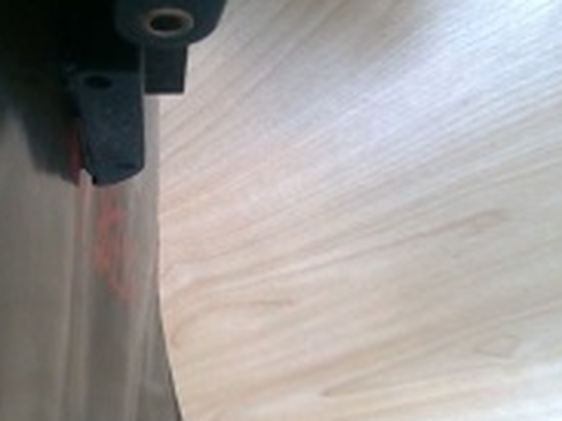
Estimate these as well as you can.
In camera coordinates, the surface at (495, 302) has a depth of thirty-one centimetres.
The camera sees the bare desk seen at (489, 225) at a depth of twenty-nine centimetres.
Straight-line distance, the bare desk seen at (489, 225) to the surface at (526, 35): eight centimetres.
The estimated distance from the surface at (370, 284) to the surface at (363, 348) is four centimetres.
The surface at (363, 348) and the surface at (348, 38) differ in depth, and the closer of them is the surface at (348, 38).
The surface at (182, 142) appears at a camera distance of thirty-three centimetres.
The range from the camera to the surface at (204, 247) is thirty-six centimetres.
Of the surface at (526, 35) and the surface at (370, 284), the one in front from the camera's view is the surface at (526, 35).
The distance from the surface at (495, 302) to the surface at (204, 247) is fourteen centimetres.
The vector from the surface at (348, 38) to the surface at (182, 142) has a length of ten centimetres.
